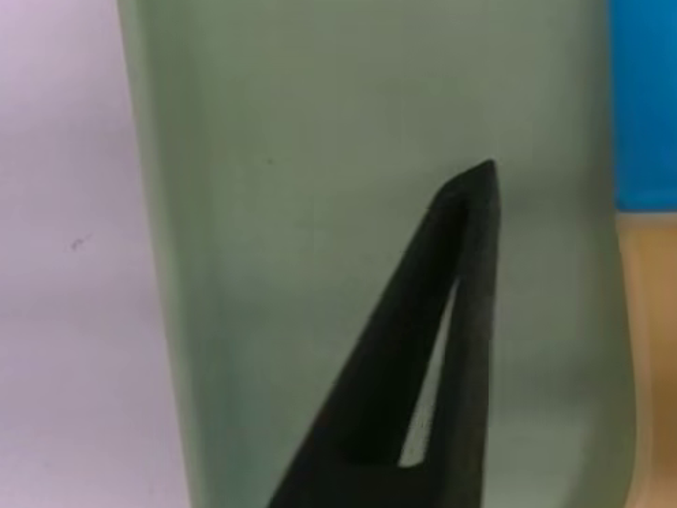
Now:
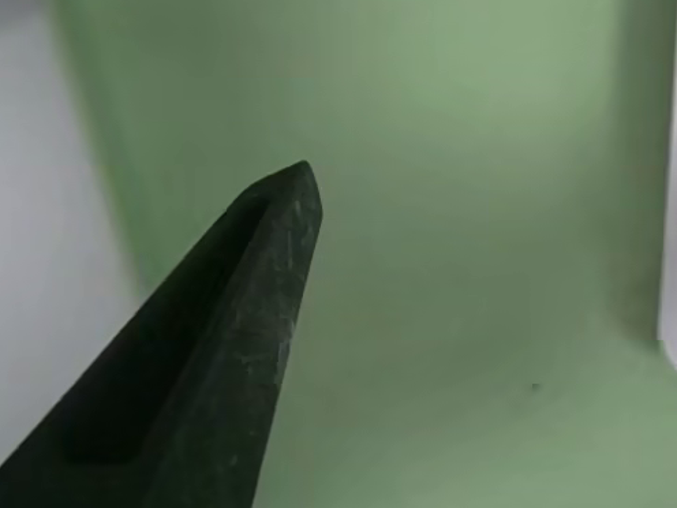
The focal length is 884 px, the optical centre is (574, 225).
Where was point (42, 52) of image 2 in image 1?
out of view
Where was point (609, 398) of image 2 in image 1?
out of view
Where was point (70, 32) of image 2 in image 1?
out of view
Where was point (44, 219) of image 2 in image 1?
out of view
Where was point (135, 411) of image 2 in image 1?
on the gripper
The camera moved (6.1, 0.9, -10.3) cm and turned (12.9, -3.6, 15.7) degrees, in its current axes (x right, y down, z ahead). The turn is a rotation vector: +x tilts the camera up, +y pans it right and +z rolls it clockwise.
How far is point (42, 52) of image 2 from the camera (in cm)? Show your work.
Match in image 1: out of view, so can't triangulate
Depth ≈ 24.0 cm
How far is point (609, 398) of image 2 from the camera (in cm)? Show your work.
Match in image 1: out of view, so can't triangulate
Depth ≈ 22.6 cm
